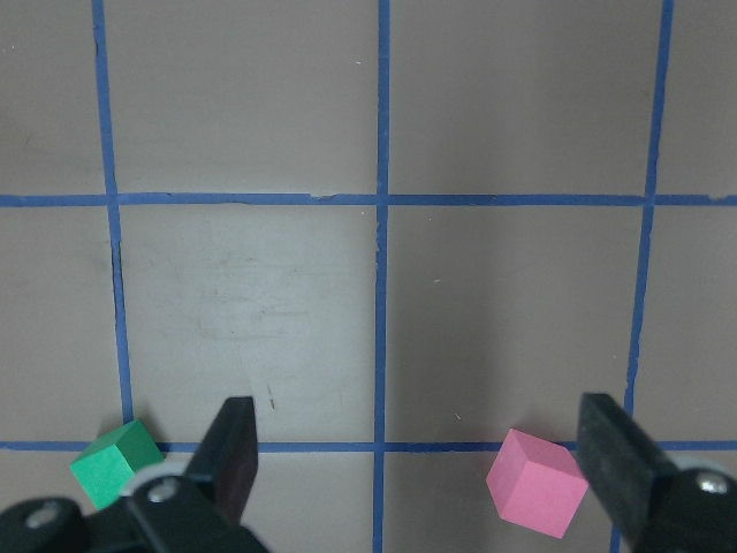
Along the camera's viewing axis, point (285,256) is 486 mm out.
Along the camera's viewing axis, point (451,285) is 493 mm out.
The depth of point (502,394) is 512 mm.
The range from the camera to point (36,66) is 454 mm.
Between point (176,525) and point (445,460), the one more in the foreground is point (176,525).
